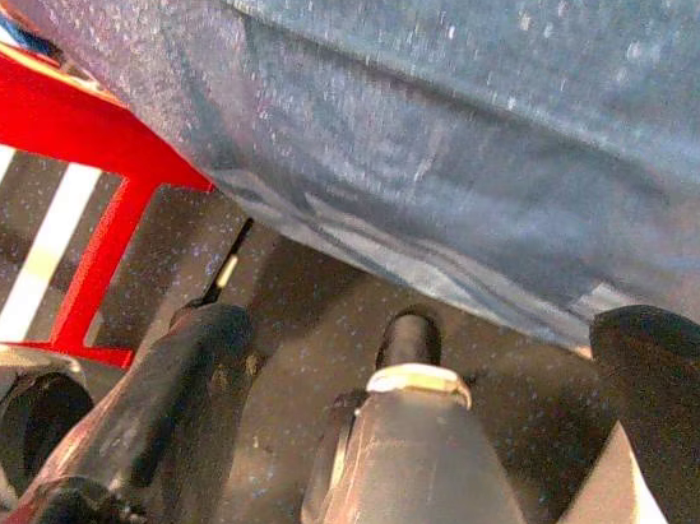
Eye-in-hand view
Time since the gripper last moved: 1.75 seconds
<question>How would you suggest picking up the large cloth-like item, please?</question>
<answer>Pinch its loose edge gently</answer>
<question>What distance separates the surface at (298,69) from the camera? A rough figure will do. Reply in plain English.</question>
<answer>The surface at (298,69) has a depth from the camera of 15 cm.</answer>
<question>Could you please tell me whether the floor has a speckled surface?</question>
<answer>Yes, the floor is speckled.</answer>
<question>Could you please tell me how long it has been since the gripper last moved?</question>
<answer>It has been 1.75 seconds since the gripper last moved.</answer>
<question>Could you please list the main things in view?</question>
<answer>Blue fabric, red frame, dark gripper parts, speckled floor</answer>
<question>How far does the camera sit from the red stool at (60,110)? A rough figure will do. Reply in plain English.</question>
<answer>The estimated depth of the red stool at (60,110) from the camera is 44 cm.</answer>
